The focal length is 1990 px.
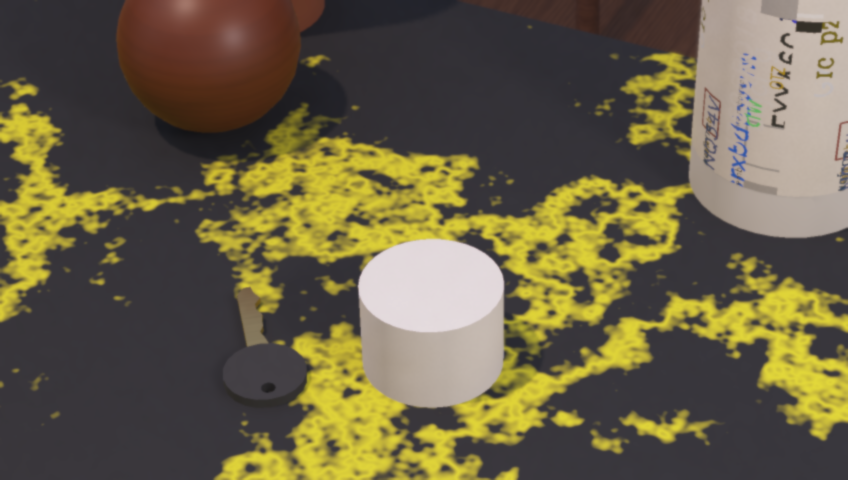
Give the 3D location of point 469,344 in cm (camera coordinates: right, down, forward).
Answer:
(1.2, 2.7, 51.6)

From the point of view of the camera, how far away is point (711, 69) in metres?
0.56

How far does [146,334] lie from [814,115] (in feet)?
0.64

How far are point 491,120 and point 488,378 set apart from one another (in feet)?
0.41

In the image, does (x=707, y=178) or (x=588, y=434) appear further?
(x=707, y=178)

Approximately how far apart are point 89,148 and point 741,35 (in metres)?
0.21

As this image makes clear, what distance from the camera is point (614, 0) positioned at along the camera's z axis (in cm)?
246.2

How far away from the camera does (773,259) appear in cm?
57.2

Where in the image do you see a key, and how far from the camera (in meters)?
(262, 363), 0.536 meters

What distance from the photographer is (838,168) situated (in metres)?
0.57

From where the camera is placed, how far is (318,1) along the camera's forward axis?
2.209 feet

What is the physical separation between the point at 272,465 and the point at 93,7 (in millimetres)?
237

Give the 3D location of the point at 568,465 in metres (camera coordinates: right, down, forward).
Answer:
(0.037, 0.058, 0.508)

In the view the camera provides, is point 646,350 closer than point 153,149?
Yes

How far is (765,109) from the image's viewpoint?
0.55 metres

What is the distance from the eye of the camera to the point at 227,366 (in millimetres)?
536

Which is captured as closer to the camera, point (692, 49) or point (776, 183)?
point (776, 183)

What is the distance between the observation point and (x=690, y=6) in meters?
2.45
